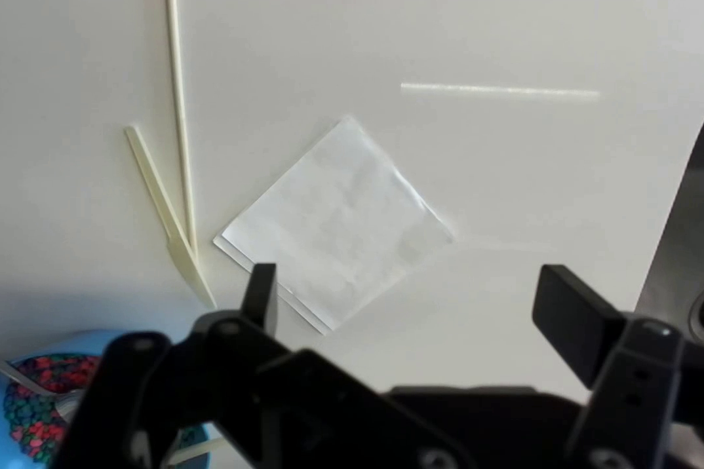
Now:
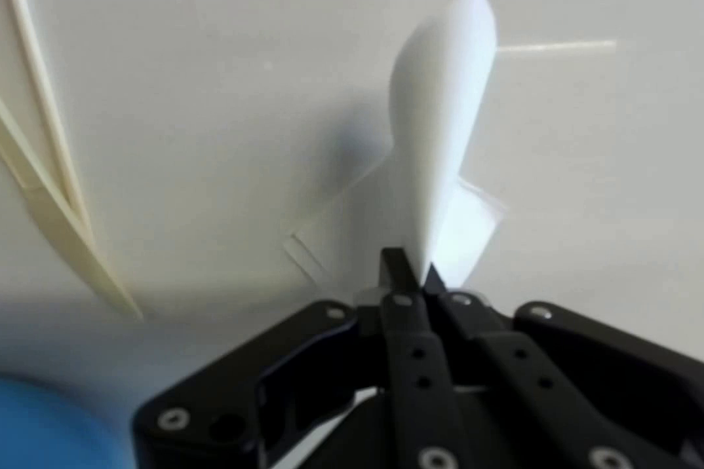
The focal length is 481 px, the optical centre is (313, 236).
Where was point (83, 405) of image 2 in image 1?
hidden
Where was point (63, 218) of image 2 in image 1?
[186, 253]
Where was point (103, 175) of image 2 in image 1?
[210, 233]
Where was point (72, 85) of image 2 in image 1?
[203, 191]
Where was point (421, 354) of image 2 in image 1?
on the gripper
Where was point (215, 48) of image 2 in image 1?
[274, 180]
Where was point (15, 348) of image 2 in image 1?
[144, 318]
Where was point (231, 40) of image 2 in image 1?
[282, 177]
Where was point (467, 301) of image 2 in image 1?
on the gripper
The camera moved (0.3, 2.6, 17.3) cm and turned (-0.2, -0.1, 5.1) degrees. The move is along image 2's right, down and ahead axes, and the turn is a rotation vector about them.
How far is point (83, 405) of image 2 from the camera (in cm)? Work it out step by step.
Same point in image 1: hidden, so can't triangulate
Estimated depth ≈ 23.1 cm
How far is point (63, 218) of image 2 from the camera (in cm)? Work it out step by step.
Same point in image 1: (186, 253)
Lens distortion: small
Without the rotation = (186, 253) rotated by (0.2, 0.1, -5.1) degrees = (189, 262)
Parallax in x = 189 − 63 = 126 px
Pixels from centre = 189 − 313 = -124 px
Depth = (focal length × move right − pixels from centre × move ahead) ÷ parallax = (481 × 0.3 − (-124) × 17.3) ÷ 126 = (144.3 − (-2145.2)) ÷ 126 = 2289.5 ÷ 126 = 18.2 cm
